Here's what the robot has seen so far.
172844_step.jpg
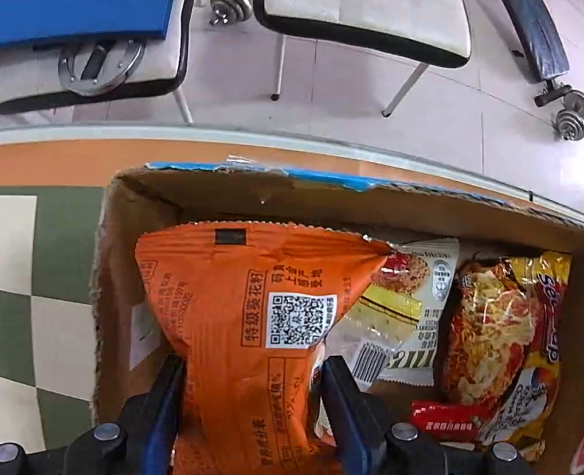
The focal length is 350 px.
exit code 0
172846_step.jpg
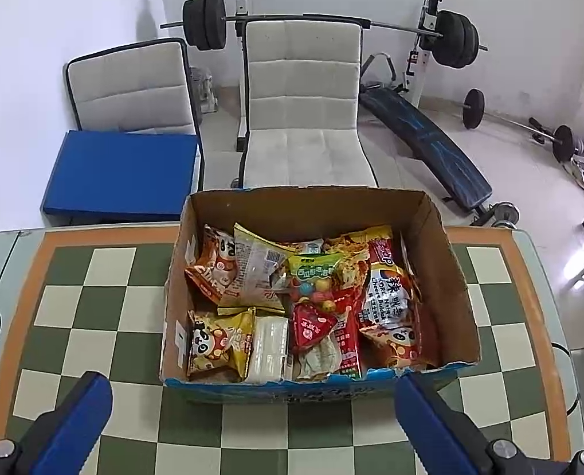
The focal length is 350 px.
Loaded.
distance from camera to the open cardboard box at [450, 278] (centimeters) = 42.9
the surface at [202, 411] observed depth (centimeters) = 39.2
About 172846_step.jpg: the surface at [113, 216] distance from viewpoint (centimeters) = 91.3
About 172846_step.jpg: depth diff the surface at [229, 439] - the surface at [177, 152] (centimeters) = -67.7
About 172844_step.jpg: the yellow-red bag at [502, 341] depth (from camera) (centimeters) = 20.3
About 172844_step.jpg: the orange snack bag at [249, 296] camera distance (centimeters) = 9.6
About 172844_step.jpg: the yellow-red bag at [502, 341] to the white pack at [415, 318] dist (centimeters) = 8.0
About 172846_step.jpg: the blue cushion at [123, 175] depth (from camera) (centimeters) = 95.9
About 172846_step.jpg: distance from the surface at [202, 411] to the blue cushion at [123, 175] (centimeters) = 80.3
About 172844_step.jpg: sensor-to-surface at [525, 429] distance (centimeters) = 21.4
